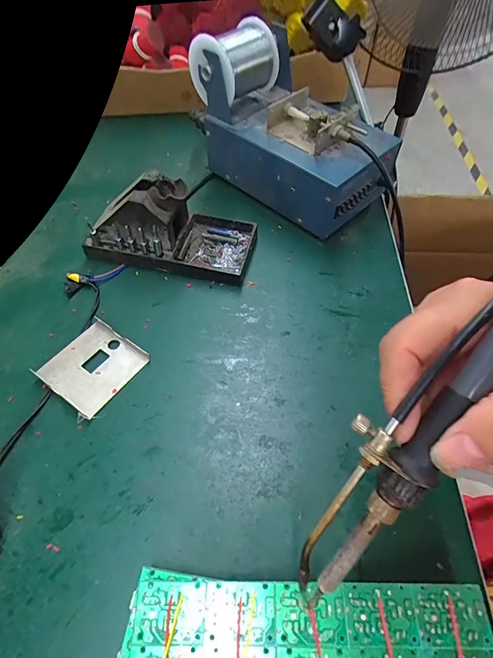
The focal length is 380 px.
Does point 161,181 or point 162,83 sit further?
point 162,83

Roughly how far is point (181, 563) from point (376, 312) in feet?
0.839

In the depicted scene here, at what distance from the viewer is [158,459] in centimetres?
27.9

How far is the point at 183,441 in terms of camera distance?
0.940 feet

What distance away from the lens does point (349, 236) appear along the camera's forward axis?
0.426 metres

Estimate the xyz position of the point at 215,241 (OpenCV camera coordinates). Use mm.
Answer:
(-32, -92, 403)

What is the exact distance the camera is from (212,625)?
0.626ft

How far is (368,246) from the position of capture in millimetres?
420

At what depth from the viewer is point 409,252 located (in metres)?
0.866

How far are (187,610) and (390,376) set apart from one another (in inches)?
6.11

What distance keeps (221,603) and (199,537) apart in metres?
0.058

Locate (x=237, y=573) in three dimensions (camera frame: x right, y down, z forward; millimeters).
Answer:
(-6, 153, 241)

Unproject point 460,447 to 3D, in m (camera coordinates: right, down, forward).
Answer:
(0.081, 0.045, 0.146)

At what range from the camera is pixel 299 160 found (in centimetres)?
38.1

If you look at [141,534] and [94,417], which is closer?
[141,534]

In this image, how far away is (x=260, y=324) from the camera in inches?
13.78

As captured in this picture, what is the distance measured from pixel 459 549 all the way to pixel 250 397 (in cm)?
17.0

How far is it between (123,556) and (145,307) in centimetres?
20.3

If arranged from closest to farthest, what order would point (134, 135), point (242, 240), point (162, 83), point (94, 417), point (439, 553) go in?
1. point (439, 553)
2. point (94, 417)
3. point (242, 240)
4. point (134, 135)
5. point (162, 83)

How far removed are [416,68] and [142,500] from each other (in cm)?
114.8

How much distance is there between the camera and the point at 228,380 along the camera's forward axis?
0.316 m

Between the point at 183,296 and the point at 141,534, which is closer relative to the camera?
the point at 141,534

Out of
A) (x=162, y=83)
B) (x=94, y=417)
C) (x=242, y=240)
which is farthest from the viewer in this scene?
(x=162, y=83)
